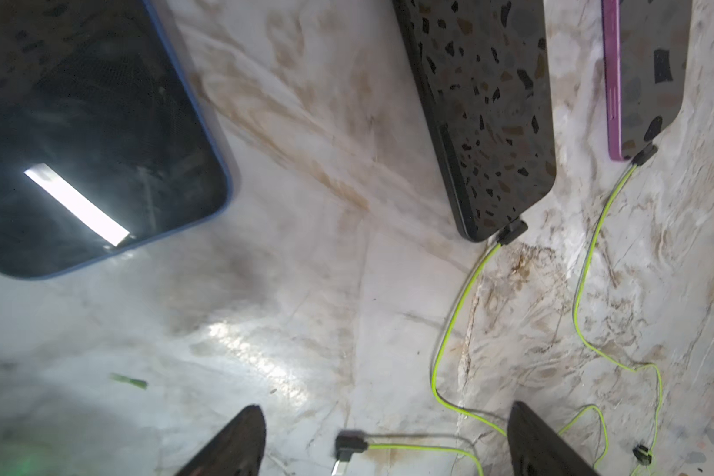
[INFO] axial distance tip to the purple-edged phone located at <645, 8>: 15 centimeters
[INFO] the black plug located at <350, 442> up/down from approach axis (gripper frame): down: 8 centimeters
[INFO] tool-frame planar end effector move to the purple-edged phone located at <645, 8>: right: 15 centimeters, then up: 13 centimeters
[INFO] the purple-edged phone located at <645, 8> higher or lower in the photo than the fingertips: higher
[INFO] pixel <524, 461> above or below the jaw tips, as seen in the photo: below
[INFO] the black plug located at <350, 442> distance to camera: 17 centimeters
